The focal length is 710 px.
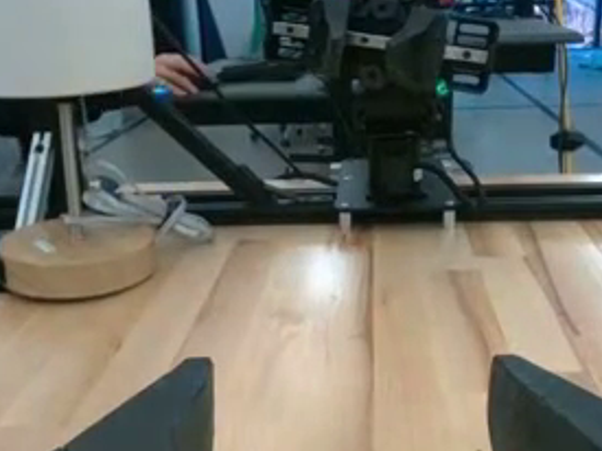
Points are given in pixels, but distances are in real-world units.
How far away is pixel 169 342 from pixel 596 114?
16.502 ft

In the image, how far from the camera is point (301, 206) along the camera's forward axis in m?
0.772

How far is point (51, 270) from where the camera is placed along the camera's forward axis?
58.9 cm

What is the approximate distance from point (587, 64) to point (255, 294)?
5513 mm

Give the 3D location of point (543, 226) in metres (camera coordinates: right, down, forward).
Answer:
(0.246, 0.002, 0.725)

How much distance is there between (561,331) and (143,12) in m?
0.409

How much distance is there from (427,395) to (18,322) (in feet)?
1.095

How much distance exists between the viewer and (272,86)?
1.336m

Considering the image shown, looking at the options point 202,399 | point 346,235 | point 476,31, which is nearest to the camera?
point 202,399

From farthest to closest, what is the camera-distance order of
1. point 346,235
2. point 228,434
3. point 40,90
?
1. point 346,235
2. point 40,90
3. point 228,434

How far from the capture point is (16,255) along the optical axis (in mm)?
610

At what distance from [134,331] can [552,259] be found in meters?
0.371

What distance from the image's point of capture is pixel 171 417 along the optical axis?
0.265 ft

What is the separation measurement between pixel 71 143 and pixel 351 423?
364mm

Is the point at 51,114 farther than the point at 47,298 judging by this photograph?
Yes

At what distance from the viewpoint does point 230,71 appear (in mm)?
1400

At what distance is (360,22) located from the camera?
0.572 meters

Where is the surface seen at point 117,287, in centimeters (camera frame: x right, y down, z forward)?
(-15.8, 5.4, 60.8)

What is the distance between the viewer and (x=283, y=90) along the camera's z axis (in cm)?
130.5

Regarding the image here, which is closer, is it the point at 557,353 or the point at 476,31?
the point at 557,353

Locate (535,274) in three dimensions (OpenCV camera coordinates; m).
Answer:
(0.200, 0.043, 0.611)

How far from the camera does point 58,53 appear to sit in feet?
1.764

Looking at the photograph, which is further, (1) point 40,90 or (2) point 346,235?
(2) point 346,235
